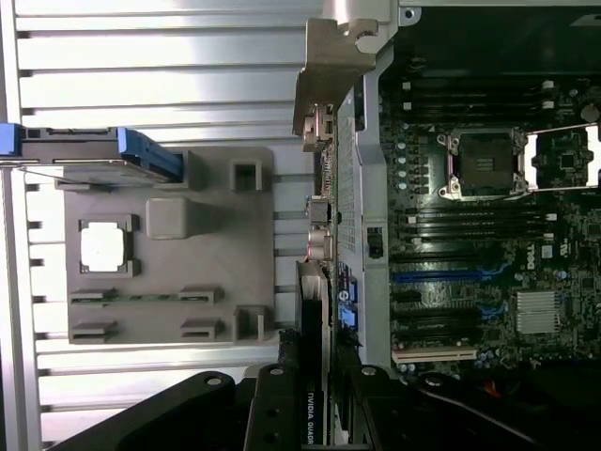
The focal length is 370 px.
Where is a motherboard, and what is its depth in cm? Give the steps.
Position in the image: (493, 160)
Opposite edges: (490, 79), (490, 368)
Size in pixels = 368 − 79 = 289 px
True size ≈ 30.6 cm
Distance from the camera = focal length × true size ÷ size in pixels = 370 × 30.6 ÷ 289 = 39.2 cm
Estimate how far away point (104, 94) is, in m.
0.39
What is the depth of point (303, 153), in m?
0.40
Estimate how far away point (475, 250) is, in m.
0.39
